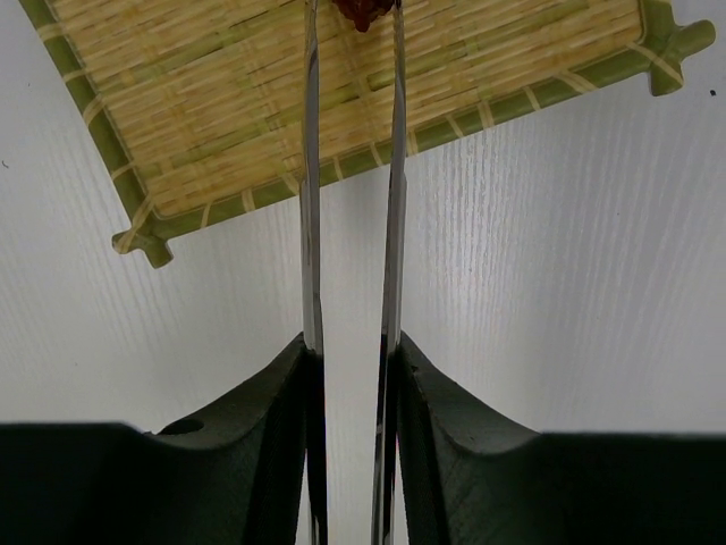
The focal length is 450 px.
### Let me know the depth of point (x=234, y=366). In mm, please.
I'd say 234 millimeters.

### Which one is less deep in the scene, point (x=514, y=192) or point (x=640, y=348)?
Point (x=514, y=192) is closer.

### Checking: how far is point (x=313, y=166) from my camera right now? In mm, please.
Approximately 180 millimeters.

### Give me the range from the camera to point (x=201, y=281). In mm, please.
That's 213 millimeters.

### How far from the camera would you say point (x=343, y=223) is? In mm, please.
Point (x=343, y=223) sits about 199 millimeters away.

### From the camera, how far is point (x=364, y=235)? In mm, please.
Looks like 201 millimeters.

